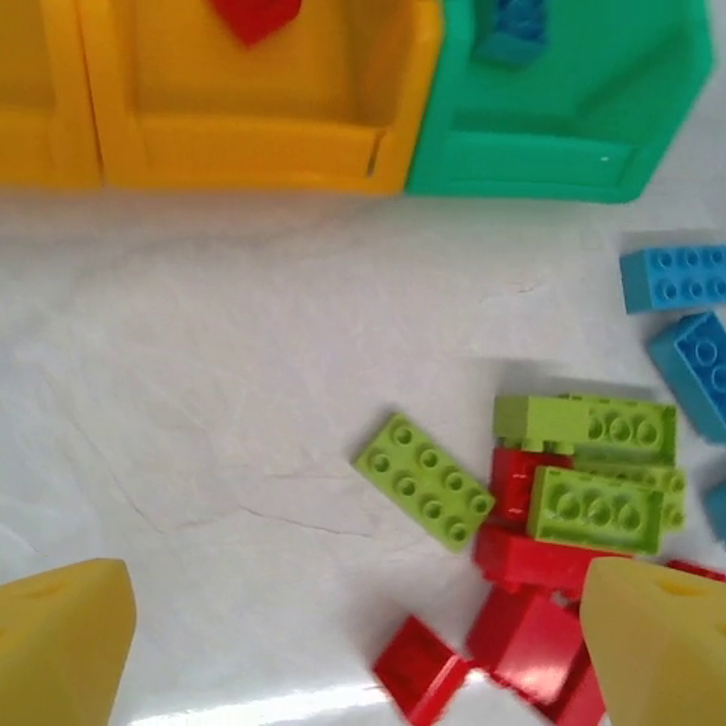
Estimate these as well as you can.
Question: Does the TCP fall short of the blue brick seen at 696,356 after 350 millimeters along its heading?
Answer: No.

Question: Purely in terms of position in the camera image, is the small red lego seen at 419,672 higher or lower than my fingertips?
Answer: Lower.

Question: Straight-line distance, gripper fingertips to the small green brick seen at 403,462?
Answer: 175 millimeters.

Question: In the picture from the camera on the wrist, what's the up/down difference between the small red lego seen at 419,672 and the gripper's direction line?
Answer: 142 millimeters down.

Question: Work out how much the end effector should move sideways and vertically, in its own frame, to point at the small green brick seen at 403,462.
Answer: 22 millimeters right; 83 millimeters down.

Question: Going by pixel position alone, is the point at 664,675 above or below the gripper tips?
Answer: Below.

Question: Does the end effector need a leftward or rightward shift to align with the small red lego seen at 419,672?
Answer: Right.

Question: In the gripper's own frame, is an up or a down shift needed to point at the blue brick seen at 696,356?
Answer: Down.

